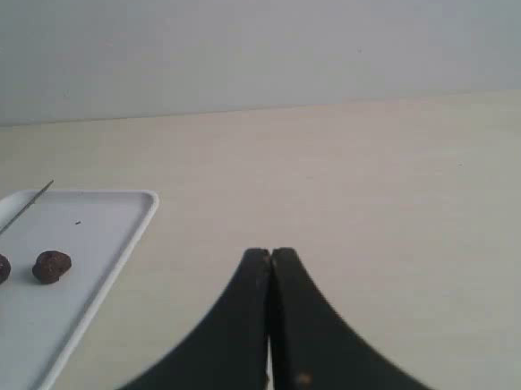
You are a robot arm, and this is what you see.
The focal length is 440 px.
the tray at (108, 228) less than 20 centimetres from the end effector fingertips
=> No
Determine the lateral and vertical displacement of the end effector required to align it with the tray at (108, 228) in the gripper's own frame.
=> Left 16.3 centimetres; down 15.9 centimetres
